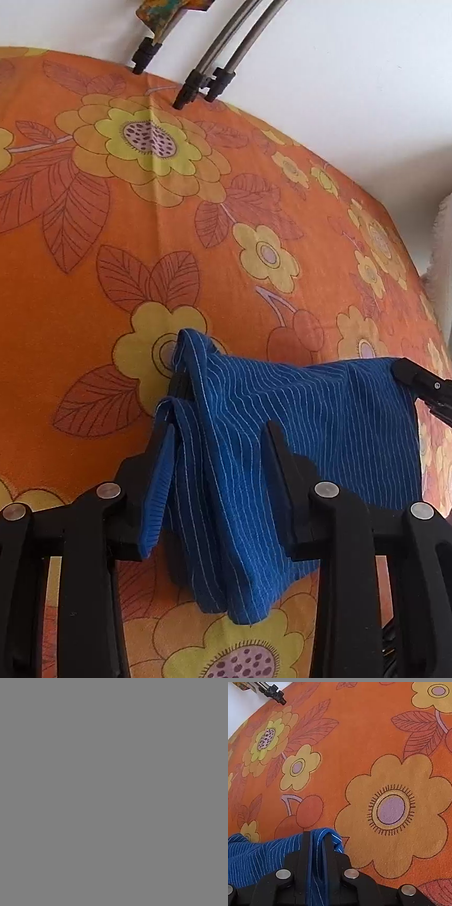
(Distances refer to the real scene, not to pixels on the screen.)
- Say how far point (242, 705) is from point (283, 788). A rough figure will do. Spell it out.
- thirty-eight centimetres
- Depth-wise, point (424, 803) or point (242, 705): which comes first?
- point (424, 803)
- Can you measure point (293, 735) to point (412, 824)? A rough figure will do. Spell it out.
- twenty-three centimetres
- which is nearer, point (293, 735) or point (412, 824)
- point (412, 824)
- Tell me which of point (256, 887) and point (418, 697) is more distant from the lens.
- point (418, 697)
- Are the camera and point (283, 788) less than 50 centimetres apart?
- yes
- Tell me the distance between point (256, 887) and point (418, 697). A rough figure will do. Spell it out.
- twenty-two centimetres
